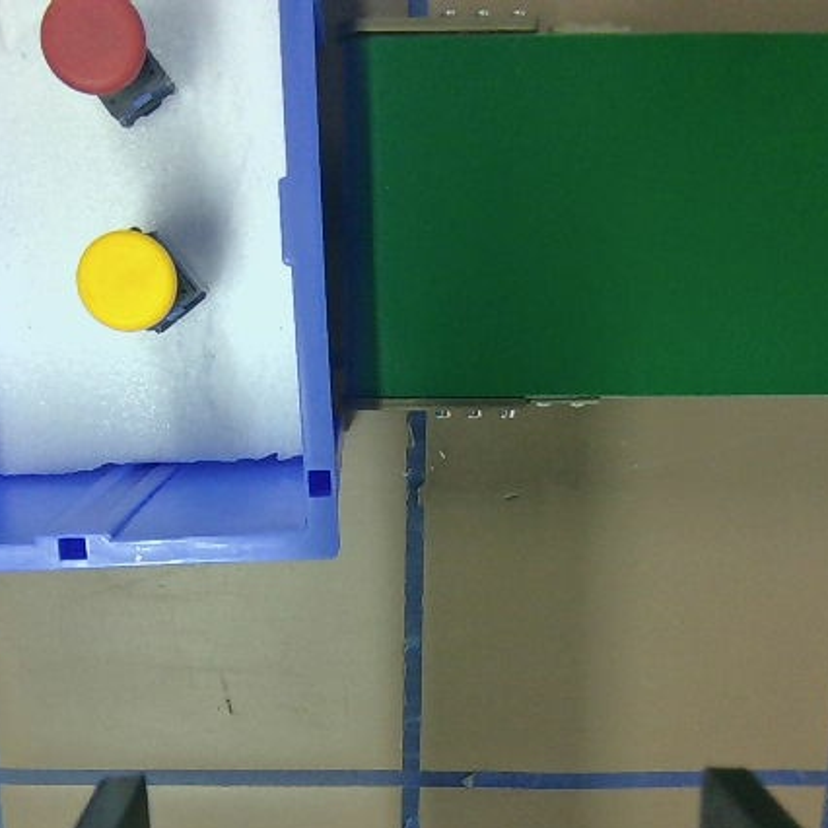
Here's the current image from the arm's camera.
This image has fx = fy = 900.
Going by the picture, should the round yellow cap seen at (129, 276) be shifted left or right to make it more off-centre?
Left
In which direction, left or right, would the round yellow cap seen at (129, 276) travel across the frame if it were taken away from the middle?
Left
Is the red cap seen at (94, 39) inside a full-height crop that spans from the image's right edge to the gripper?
No
